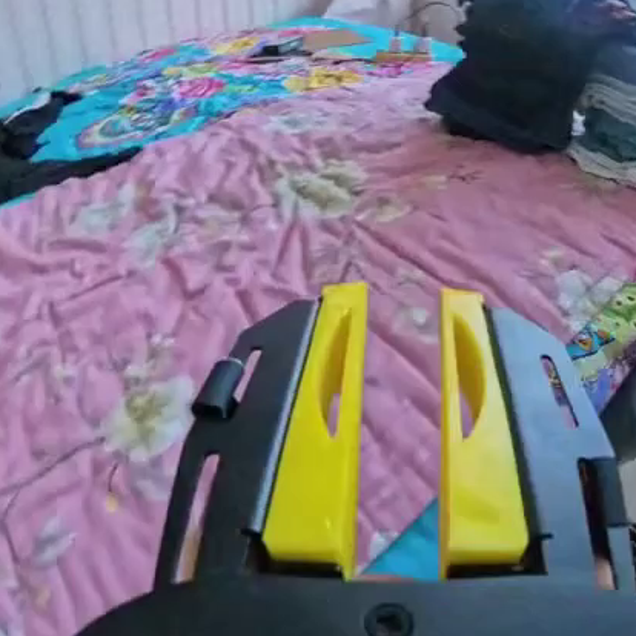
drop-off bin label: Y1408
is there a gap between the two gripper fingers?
Yes, the fingers are apart.

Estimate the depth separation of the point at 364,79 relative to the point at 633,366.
68.6 cm.

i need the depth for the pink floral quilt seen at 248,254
61.1 cm.

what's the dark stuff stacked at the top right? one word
Fabric

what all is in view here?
gripper jaws, floral bedding, piles of fabric

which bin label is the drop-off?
Y1408

